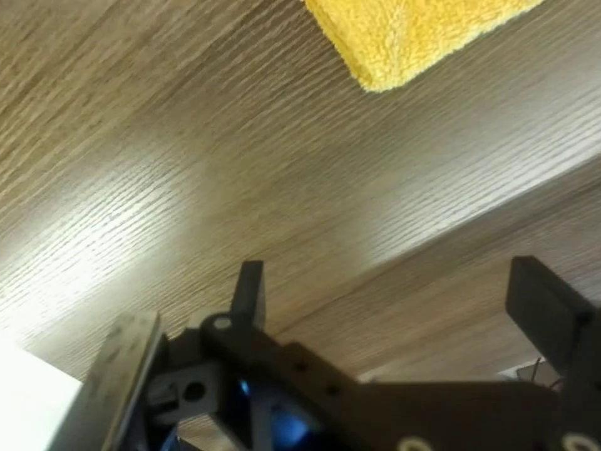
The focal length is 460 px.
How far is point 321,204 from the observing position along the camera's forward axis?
0.932ft

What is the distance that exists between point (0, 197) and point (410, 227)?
0.26 metres

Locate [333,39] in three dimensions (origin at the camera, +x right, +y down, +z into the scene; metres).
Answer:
(0.015, -0.087, 0.215)

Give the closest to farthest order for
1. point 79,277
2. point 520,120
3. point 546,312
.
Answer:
point 546,312
point 520,120
point 79,277

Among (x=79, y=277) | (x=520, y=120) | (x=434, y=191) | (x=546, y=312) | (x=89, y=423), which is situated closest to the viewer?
(x=89, y=423)

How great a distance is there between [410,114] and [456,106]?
0.96 inches

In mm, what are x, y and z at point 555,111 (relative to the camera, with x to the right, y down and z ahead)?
(136, -61, 242)

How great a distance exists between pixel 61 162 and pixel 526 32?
0.853 feet

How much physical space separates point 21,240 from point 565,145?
0.34 metres

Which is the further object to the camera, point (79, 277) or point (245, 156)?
point (79, 277)

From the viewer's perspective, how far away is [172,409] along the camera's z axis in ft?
0.35

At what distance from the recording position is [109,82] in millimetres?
241

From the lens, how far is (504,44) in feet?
0.72

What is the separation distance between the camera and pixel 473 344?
0.36m

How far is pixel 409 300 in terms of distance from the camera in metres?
0.33

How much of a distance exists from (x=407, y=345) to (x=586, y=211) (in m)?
0.16

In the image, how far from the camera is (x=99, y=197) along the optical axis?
287 mm

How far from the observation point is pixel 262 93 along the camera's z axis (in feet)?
0.79

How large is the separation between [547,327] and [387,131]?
0.15 m

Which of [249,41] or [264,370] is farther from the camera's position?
[249,41]

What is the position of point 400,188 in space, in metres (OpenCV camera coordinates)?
(0.060, -0.022, 0.274)

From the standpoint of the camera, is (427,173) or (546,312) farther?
(427,173)

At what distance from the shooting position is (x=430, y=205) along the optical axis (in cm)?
28.1
